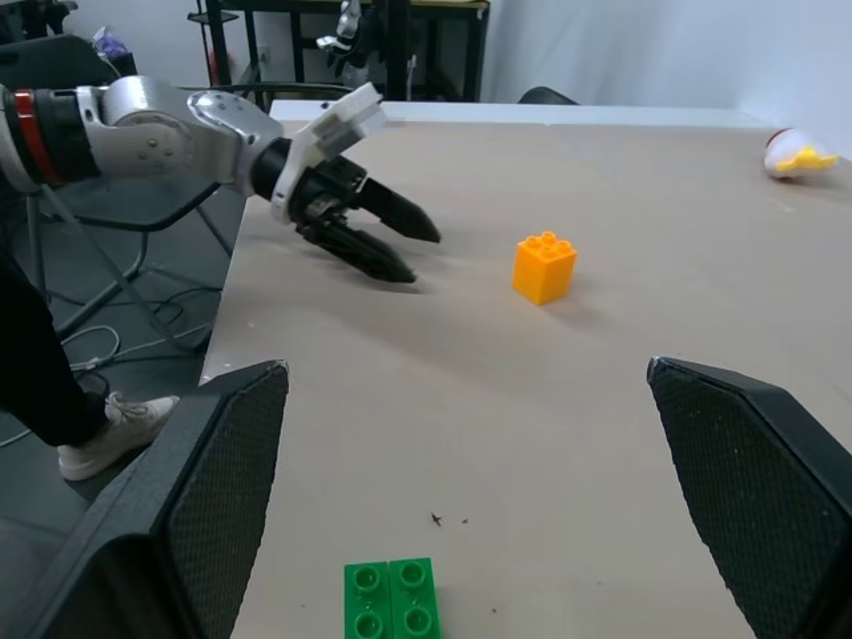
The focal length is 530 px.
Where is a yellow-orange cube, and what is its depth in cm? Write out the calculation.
Pixel: (546, 258)
Edge pixels: (536, 304), (551, 232)
Span in the image = √((551 − 536)² + (304 − 232)²) = 74 px
Physical span ≈ 5.2 cm
Depth = focal length × physical span ÷ span in the image = 530 × 5.2 ÷ 74 = 37.2 cm
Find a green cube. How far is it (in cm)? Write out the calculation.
Pixel: (360, 595)
Edge pixels: (345, 600), (389, 600)
Span in the image = 389 − 345 = 44 px
Physical span ≈ 1.5 cm
Depth = focal length × physical span ÷ span in the image = 530 × 1.5 ÷ 44 = 18.1 cm
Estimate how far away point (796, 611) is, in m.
0.064
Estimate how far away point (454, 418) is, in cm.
28.4
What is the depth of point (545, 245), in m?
0.374
